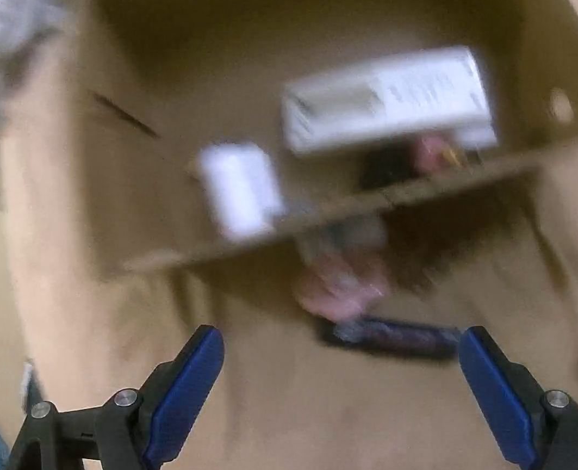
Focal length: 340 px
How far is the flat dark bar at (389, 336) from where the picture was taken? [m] About 0.170 m
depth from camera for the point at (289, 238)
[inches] About 8.1 in
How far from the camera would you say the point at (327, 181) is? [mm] About 210 mm
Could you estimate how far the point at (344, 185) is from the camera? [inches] About 8.2 in
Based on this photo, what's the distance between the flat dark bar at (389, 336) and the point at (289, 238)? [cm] About 8.3 cm
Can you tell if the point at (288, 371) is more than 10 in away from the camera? No
